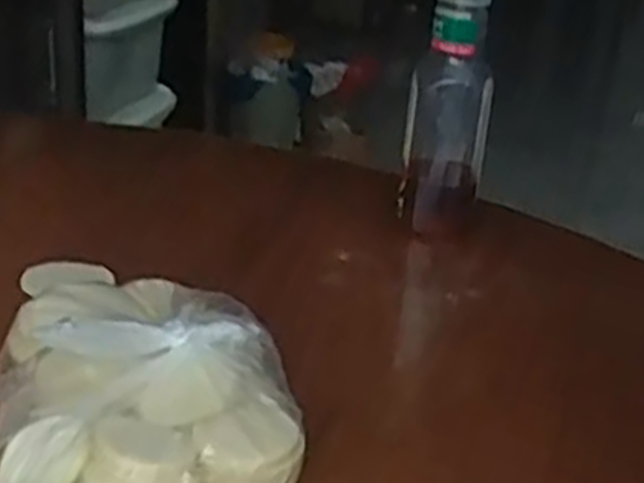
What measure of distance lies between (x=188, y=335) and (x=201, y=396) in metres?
0.035

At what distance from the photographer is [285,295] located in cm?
71.3

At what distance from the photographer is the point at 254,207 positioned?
29.76 inches

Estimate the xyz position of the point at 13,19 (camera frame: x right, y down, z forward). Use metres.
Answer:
(-0.398, -0.288, 1.334)

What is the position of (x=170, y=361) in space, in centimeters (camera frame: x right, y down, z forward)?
(-7.2, 5.8, 48.9)

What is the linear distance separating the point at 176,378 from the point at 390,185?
1.357 ft

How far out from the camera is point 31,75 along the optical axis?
1.397m

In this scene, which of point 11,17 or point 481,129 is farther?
point 11,17

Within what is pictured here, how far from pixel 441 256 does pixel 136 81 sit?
1.145 meters

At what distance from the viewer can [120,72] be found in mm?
1748

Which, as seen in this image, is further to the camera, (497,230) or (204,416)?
(497,230)

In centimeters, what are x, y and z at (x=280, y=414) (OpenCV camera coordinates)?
(-1.9, 8.3, 47.9)

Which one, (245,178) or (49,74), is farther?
(49,74)

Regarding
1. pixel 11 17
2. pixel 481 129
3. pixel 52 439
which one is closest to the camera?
pixel 52 439

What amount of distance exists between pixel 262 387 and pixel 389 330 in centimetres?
23.4

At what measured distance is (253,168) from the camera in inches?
30.41

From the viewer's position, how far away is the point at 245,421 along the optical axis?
467 mm

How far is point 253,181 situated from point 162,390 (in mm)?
306

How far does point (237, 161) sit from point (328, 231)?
9.1cm

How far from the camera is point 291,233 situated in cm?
74.3

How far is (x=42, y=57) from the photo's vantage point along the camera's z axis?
55.92 inches

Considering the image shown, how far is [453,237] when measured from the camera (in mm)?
803

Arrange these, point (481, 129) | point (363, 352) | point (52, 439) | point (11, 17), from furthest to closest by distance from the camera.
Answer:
point (11, 17), point (481, 129), point (363, 352), point (52, 439)
